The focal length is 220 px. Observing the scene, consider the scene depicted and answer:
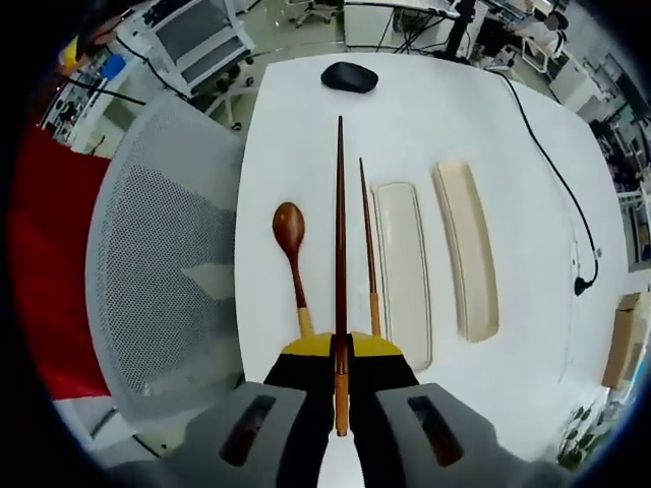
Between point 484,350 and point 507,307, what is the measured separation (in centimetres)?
6.7

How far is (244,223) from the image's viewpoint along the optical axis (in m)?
0.27

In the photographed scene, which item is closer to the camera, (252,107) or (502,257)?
(502,257)

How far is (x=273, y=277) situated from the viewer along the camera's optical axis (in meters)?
0.25

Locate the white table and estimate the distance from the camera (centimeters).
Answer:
(305,122), 29.8 centimeters

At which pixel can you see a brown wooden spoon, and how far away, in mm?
(291,250), 249 mm

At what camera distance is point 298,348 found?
0.09 m

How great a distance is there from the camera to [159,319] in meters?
0.19

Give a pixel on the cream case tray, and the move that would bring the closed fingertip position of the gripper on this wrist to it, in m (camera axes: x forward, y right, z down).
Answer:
(400, 269), offset (0.116, 0.065, -0.018)

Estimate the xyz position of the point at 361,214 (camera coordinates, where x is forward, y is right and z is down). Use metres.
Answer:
(0.261, 0.032, -0.030)

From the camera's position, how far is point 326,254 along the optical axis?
254mm

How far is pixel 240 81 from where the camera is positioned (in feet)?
4.12

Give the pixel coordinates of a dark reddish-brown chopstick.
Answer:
[340, 233]

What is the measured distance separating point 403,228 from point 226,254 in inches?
10.04

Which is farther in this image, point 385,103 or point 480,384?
point 385,103

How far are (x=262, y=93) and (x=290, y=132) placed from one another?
138mm

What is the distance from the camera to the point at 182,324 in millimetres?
220

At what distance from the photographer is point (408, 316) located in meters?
0.23

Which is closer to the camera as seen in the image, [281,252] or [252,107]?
[281,252]

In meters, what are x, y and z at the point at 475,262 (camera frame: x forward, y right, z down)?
(0.227, 0.174, 0.031)

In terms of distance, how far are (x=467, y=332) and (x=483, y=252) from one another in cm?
10.2
